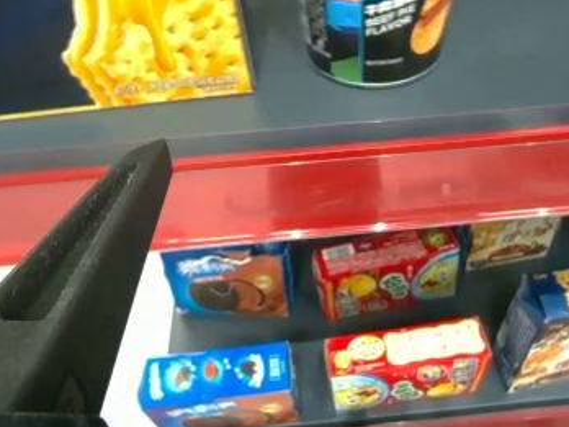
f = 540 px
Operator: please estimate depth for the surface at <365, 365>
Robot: Roughly 46.6cm.
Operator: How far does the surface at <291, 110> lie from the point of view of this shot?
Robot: 23.0cm or so.
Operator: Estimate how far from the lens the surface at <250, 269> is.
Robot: Maybe 54.3cm.
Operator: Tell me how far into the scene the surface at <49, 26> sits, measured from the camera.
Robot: 21.1cm from the camera.
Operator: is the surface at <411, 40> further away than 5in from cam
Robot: yes
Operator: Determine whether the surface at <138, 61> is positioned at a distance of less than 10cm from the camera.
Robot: no
